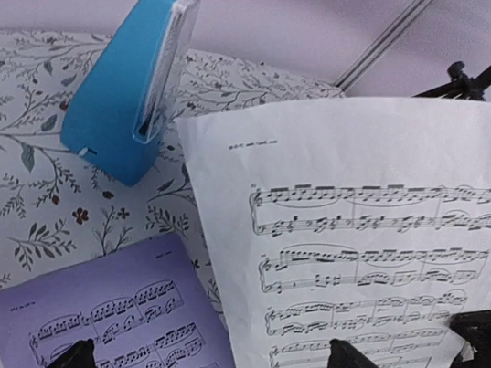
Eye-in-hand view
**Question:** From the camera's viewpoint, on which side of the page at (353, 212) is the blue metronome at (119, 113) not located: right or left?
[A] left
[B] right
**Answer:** B

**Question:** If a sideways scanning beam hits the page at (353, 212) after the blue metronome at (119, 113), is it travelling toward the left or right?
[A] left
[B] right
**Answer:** B

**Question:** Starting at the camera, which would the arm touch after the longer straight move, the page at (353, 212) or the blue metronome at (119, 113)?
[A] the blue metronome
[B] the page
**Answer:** A

